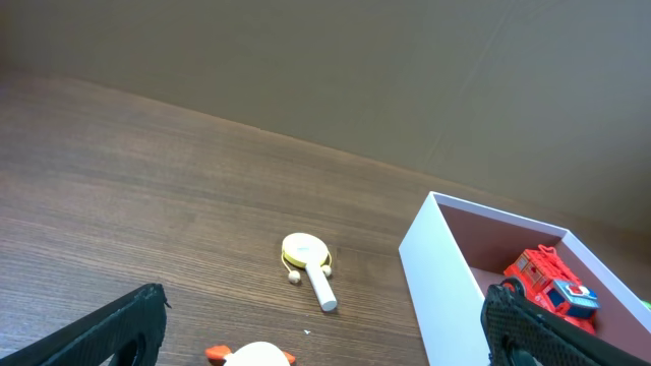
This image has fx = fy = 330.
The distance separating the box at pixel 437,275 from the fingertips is 24.0 cm.
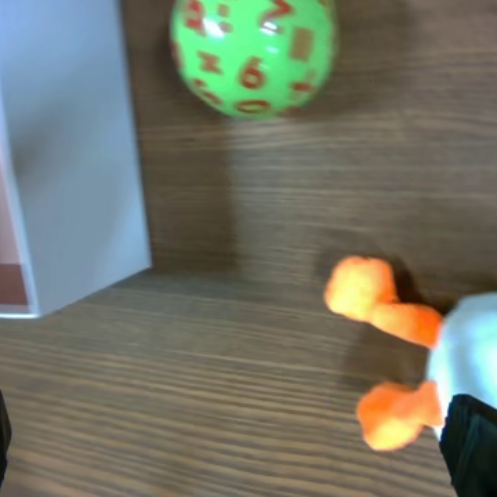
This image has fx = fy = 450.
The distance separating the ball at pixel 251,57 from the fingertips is 12.1 cm.
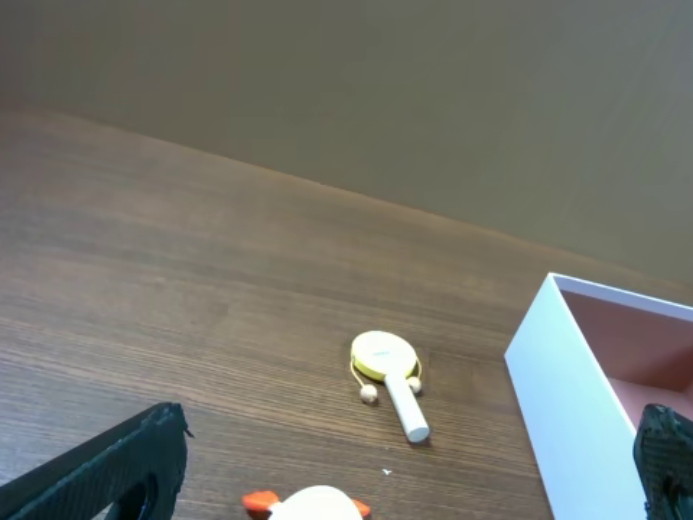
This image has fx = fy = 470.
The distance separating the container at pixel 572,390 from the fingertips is 23.9 cm.
